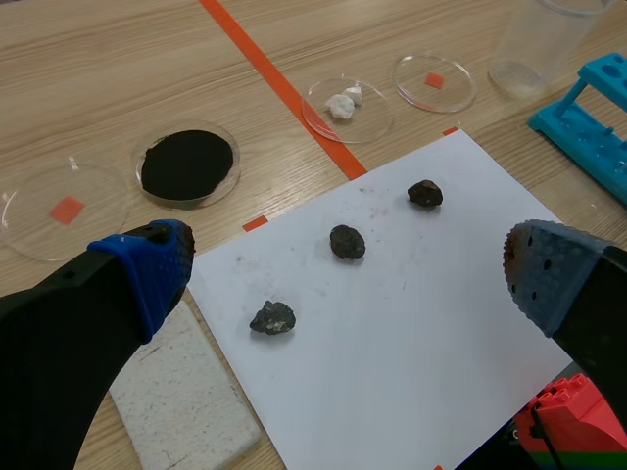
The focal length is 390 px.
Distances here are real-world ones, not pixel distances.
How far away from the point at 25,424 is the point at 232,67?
1.305 feet

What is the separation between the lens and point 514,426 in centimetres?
24.9

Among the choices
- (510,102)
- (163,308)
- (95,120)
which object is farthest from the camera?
(510,102)

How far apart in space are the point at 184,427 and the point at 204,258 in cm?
11.5

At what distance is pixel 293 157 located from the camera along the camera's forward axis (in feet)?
1.123

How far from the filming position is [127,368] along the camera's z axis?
230mm

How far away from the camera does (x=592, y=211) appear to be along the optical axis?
34.6cm

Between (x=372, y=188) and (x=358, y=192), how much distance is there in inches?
0.55

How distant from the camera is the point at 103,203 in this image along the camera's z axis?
0.299 metres

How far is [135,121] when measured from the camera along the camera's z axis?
34.6 centimetres

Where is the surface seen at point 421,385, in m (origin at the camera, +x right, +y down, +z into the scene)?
(0.069, 0.095, 0.253)

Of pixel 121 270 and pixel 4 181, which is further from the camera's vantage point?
pixel 4 181

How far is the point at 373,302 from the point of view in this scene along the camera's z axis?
0.280 m

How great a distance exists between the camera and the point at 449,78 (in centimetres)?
42.2

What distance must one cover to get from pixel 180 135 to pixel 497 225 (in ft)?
0.936

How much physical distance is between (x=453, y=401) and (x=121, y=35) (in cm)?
46.5

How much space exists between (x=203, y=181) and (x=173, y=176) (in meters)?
0.025

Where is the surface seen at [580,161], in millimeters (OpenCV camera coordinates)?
(254, -78, 368)

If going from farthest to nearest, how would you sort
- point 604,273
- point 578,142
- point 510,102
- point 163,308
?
point 510,102
point 578,142
point 163,308
point 604,273

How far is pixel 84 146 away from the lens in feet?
1.069

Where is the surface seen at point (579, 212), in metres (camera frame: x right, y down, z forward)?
(0.236, -0.026, 0.344)

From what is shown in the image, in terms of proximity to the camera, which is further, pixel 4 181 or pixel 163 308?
pixel 4 181

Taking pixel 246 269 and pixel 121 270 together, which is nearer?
pixel 121 270
